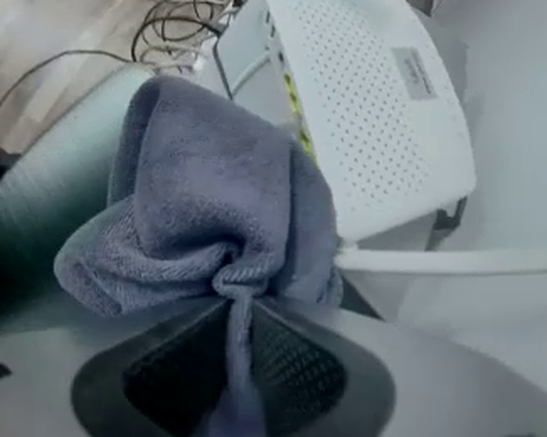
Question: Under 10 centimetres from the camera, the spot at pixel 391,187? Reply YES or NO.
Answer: NO

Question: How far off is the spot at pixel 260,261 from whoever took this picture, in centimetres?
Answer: About 9.8 centimetres

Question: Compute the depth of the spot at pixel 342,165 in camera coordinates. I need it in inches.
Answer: About 5.4 inches

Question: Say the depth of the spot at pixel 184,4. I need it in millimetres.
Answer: About 522 millimetres

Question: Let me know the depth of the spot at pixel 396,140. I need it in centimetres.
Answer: About 13.9 centimetres

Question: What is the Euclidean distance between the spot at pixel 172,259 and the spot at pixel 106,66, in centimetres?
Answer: About 69.3 centimetres

